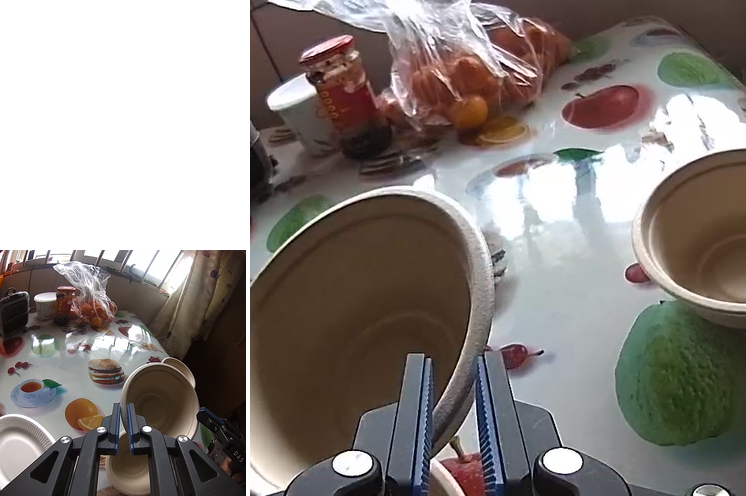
the spot at (553, 39) distance to camera = 54.3 cm.
the spot at (526, 104) distance to camera = 51.1 cm.
the spot at (318, 87) distance to camera = 47.4 cm.
the spot at (255, 86) distance to camera = 76.9 cm.
the spot at (370, 197) distance to camera = 19.2 cm.
the spot at (392, 445) distance to camera = 8.7 cm.
the spot at (443, 204) camera depth = 17.5 cm.
real distance the spot at (318, 87) to the spot at (526, 104) = 22.6 cm.
